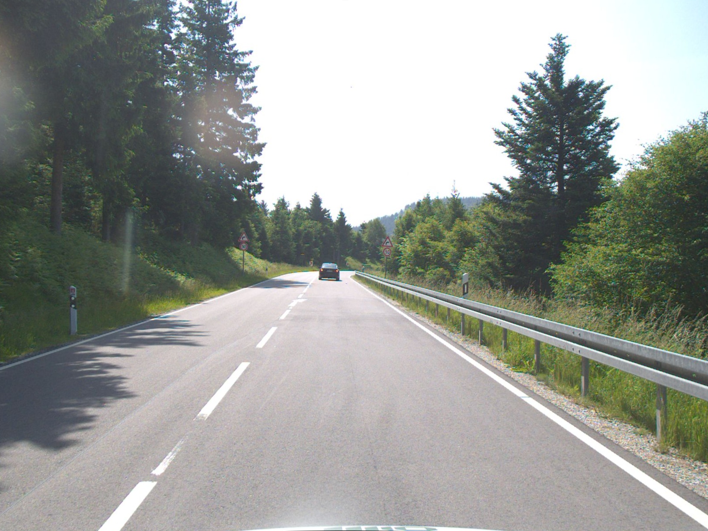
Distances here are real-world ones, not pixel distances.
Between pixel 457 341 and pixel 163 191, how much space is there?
3986 cm

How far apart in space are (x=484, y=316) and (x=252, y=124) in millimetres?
55033

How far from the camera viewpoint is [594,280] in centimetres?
2054

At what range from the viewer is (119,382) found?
8.99 m

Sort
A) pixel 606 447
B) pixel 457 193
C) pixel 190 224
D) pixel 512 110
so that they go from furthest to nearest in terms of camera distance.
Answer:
pixel 457 193, pixel 190 224, pixel 512 110, pixel 606 447

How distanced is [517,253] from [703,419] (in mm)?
29947

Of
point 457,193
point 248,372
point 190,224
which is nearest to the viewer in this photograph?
point 248,372

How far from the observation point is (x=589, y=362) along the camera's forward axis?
28.5ft

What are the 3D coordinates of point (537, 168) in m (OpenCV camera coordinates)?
(9.01, -4.52, 35.25)

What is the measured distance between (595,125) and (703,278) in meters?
20.7

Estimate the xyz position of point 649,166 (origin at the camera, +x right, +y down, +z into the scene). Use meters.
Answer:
(8.05, -2.57, 19.59)

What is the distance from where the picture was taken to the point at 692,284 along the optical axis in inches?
788

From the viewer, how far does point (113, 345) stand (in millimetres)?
13217

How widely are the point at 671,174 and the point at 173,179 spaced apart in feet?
120

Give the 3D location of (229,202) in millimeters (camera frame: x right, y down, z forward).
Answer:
(-11122, -5389, 63470)

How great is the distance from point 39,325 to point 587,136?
27.7m

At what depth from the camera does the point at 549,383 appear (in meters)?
9.59

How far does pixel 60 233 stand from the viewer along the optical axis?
1054 inches

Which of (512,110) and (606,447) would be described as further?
(512,110)

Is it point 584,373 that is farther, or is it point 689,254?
point 689,254

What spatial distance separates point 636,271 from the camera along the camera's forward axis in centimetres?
2323

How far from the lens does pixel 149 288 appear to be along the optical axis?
28.6 metres
